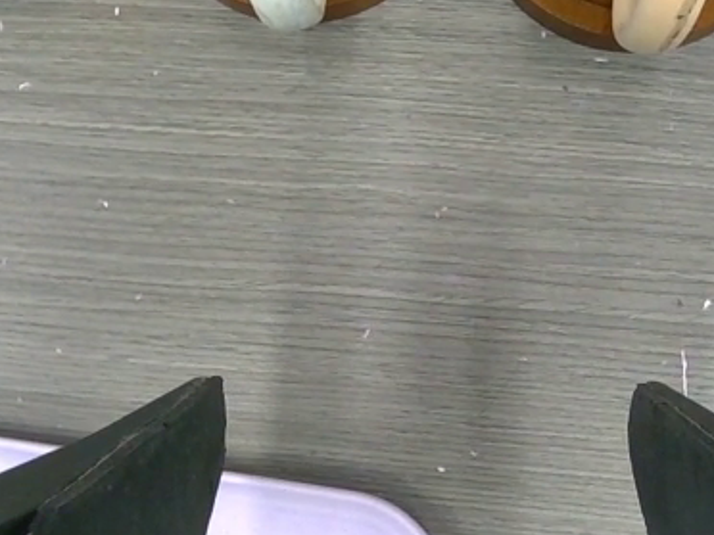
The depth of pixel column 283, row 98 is 269 millimetres.
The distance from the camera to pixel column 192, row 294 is 263 millimetres.
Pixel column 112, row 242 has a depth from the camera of 270 millimetres.
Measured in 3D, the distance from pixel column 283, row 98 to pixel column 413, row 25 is 52 millimetres.
